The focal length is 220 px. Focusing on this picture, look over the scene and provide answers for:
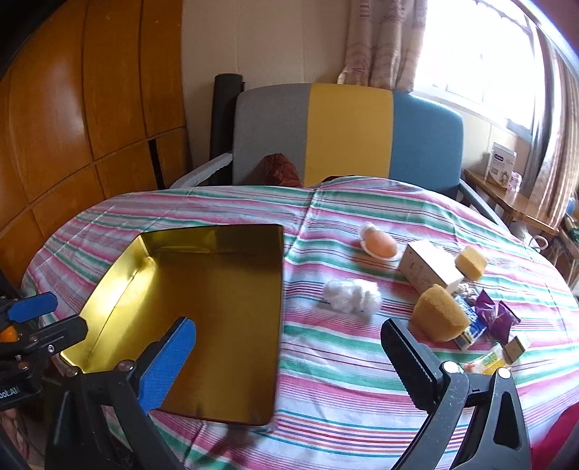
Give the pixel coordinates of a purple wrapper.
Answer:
(495, 314)

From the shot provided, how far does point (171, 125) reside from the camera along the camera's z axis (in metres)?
1.109

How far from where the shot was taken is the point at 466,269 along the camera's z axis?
1.020 feet

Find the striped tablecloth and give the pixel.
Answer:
(343, 379)

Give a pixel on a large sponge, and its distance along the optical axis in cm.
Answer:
(439, 313), 20.8 cm

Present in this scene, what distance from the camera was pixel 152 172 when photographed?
42.20 inches

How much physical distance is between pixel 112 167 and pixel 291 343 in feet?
3.786

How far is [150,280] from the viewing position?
0.323 metres

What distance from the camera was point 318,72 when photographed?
0.908m

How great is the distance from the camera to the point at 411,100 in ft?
2.324

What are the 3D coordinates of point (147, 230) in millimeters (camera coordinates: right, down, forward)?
(-330, -52, 450)

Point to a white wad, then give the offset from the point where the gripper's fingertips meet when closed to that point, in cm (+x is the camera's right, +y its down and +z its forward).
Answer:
(352, 297), offset (7.9, 1.8, 13.2)

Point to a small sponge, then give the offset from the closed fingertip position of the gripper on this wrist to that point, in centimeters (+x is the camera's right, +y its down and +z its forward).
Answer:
[470, 261], offset (33.1, -2.0, 17.3)

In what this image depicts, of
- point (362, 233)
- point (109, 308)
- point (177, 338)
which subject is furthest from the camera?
point (362, 233)

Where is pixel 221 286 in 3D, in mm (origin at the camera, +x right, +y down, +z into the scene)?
(-97, 49, 314)

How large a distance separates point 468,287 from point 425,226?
19.2 cm

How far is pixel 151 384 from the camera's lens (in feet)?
0.202

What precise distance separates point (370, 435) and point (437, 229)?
438 millimetres

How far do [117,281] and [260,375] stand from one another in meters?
0.274

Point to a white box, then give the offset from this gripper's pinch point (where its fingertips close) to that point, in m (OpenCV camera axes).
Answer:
(427, 267), offset (0.202, -0.015, 0.147)

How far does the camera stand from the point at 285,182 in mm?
879

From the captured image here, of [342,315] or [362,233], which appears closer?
[342,315]

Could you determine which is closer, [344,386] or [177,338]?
[177,338]
